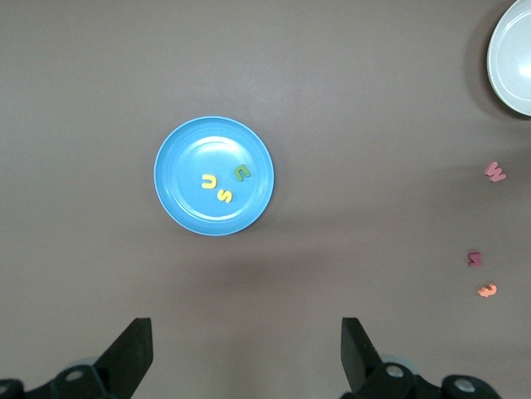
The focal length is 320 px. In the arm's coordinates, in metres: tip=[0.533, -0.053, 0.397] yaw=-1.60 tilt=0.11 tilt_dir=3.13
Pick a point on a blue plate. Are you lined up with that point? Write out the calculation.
Blue plate: at (170, 179)
Spot straight below the gripper: (261, 195)
Gap right in the image ≈ -0.154 m
Gap up in the image ≈ 0.030 m
Image right, in the arm's axes = (cos(yaw), sin(yaw)) = (cos(-1.60), sin(-1.60)) = (-0.029, -1.000)
Image up, in the arm's axes = (-sin(yaw), cos(yaw)) = (1.000, -0.029)
Move = gap right × image right + gap up × image up = -0.154 × (-0.029, -1.000) + 0.030 × (1.000, -0.029) = (0.034, 0.153) m
Target = tip + move = (0.533, -0.053) + (0.034, 0.153) = (0.567, 0.100) m
Distance to move = √(0.034² + 0.153²) = 0.157 m
Lined up (within 0.02 m)? 0.157 ≥ 0.02, so no
